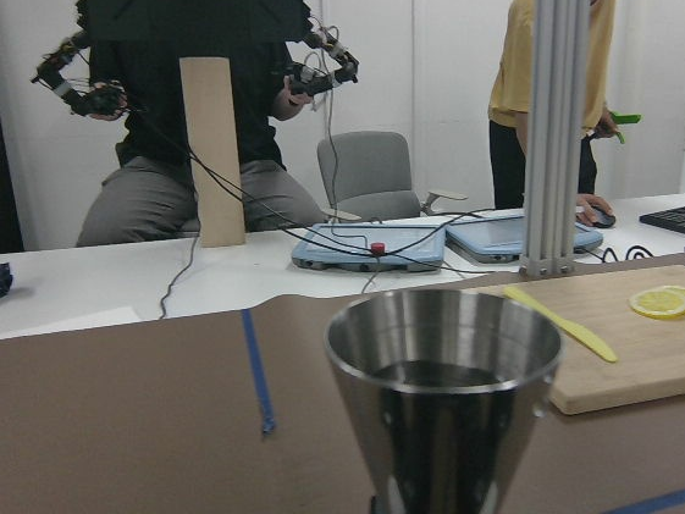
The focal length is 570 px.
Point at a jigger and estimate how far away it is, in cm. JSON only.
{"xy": [443, 372], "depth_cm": 14.6}
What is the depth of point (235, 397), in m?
0.486
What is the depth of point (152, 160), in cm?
154.2
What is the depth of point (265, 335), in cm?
59.6
